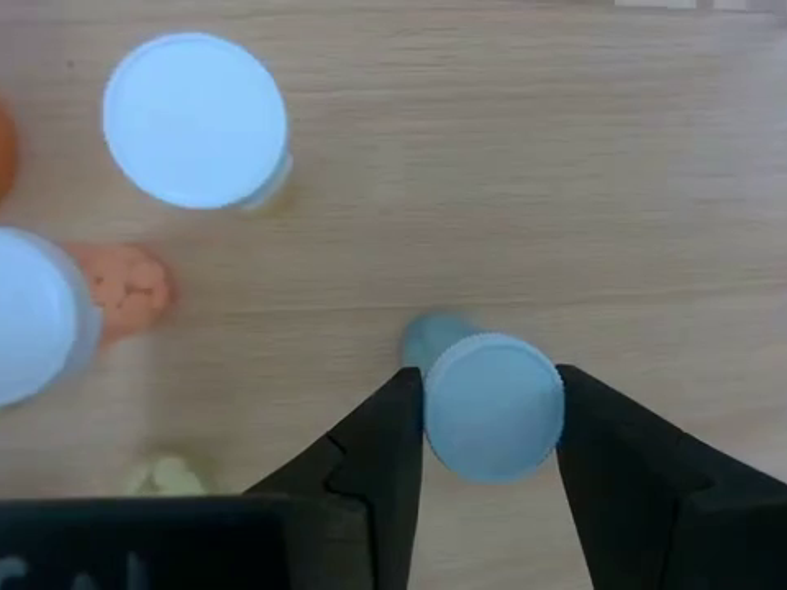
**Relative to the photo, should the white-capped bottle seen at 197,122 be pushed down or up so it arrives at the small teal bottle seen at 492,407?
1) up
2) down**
2

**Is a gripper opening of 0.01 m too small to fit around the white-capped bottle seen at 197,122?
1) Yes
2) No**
1

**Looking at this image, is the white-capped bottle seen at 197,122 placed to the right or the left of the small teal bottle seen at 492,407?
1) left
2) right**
1

